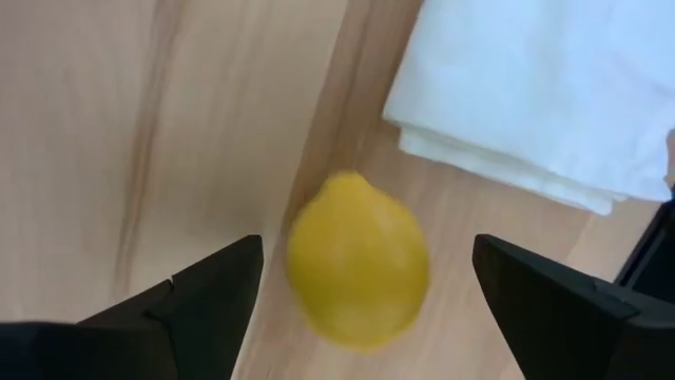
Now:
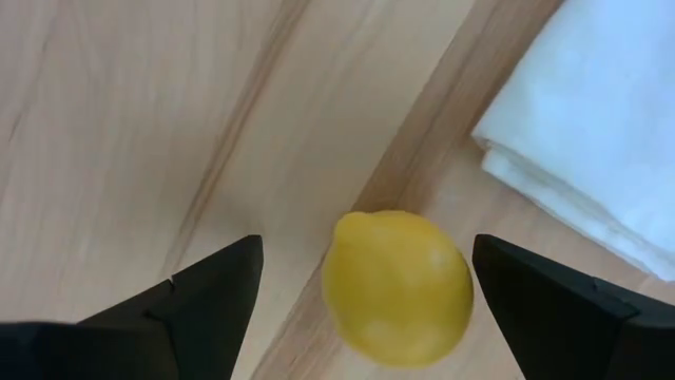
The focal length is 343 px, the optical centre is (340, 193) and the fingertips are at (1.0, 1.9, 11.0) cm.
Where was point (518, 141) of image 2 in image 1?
[427, 118]
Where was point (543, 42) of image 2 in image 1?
[428, 15]
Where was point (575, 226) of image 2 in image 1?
[508, 182]
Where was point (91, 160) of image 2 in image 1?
out of view
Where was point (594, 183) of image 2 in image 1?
[513, 139]
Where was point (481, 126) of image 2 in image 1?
[389, 109]
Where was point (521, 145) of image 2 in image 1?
[431, 120]
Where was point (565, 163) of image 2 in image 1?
[480, 127]
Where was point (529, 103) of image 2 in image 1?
[429, 80]
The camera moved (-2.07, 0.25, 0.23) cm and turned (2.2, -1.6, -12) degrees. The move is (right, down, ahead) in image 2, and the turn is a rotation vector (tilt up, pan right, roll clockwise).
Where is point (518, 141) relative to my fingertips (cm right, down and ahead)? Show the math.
In image 1: (427, 118)
Lens distortion: small
Without the rotation = (427, 118) rotated by (-2.2, 1.6, 12) degrees = (449, 152)
Shift in x = 449 - 518 = -69 px
Pixels from centre = 449 - 340 = 109 px
Depth = (focal length · move right - pixels from centre · move ahead) / shift = (343 · (-2.07) - 109 · 0.23) / (-69) = (-710.01 - 25.07) / (-69) = -735.08 / (-69) = 10.7 cm
Right of the camera = (x - centre x) · depth / focal length = (518 - 340) · 10.7 / 343 = 5.6 cm
Down from the camera = (y - centre y) · depth / focal length = (141 - 193) · 10.7 / 343 = -1.6 cm
From the fingertips = (right, down, depth) - fingertips = (5.6, -1.6, 10.7) - (1.0, 1.9, 11.0) = (4.6, -3.5, -0.3) cm
Between the fingers? no
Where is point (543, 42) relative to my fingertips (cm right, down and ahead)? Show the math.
In image 1: (428, 15)
Lens distortion: small
Without the rotation = (428, 15) rotated by (-2.2, 1.6, 12) degrees = (470, 53)
Shift in x = 470 - 543 = -73 px
Pixels from centre = 470 - 340 = 130 px
Depth = (focal length · move right - pixels from centre · move ahead) / shift = (343 · (-2.07) - 130 · 0.23) / (-73) = (-710.01 - 29.9) / (-73) = -739.91 / (-73) = 10.1 cm
Right of the camera = (x - centre x) · depth / focal length = (543 - 340) · 10.1 / 343 = 6.0 cm
Down from the camera = (y - centre y) · depth / focal length = (42 - 193) · 10.1 / 343 = -4.4 cm
From the fingertips = (right, down, depth) - fingertips = (6.0, -4.4, 10.1) - (1.0, 1.9, 11.0) = (5.0, -6.3, -0.9) cm
Between the fingers? no
